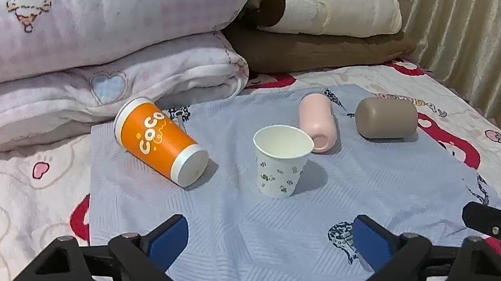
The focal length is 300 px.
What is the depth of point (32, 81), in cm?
37.6
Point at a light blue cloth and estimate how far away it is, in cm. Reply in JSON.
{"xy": [271, 234], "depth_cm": 35.1}
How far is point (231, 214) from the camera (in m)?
0.362
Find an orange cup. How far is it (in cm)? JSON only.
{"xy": [160, 143], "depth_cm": 37.3}
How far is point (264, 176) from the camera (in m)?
0.380
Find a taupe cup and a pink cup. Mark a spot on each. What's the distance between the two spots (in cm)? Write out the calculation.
Taupe cup: pixel (386, 118), depth ~ 49.9 cm
Pink cup: pixel (318, 122), depth ~ 46.4 cm
Offset in the image plane ~ 13.3 cm
Depth offset = 49.9 - 46.4 = 3.5 cm
Distance = sqrt(offset in the image plane**2 + depth offset**2) = sqrt(13.3**2 + 3.5**2) = 13.8 cm
